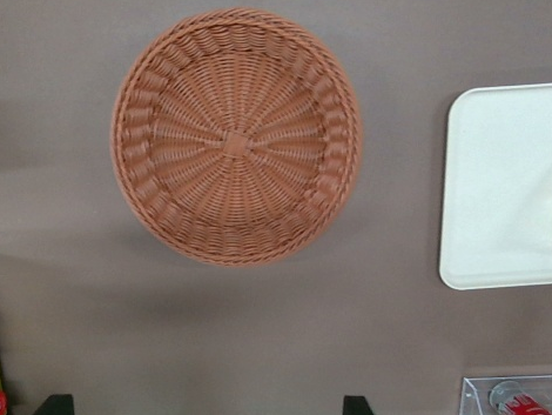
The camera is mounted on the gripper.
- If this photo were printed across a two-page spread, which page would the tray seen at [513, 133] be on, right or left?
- Right.
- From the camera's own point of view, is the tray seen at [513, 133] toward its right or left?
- Right.
